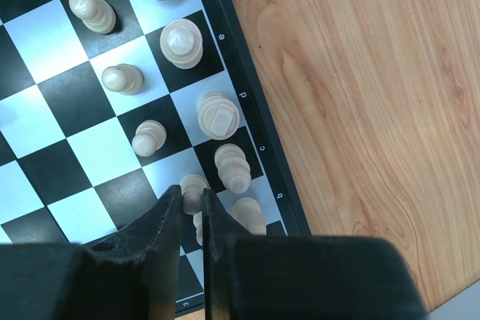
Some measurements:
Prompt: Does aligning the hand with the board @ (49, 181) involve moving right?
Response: Nope.

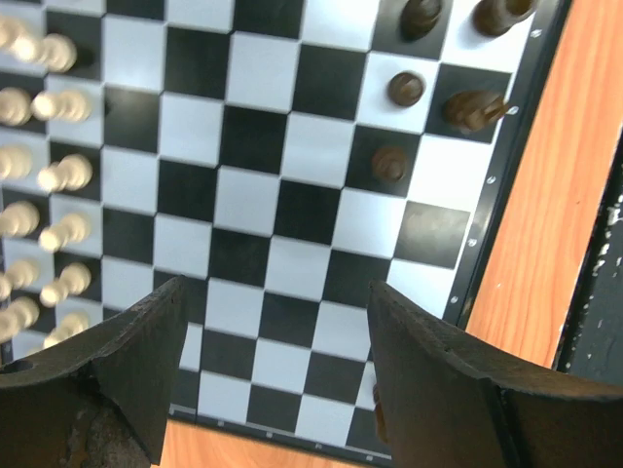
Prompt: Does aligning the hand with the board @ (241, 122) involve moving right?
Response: Nope.

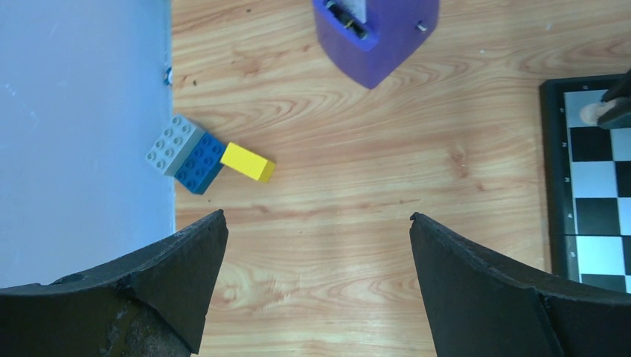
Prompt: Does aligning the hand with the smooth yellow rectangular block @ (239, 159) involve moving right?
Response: Nope.

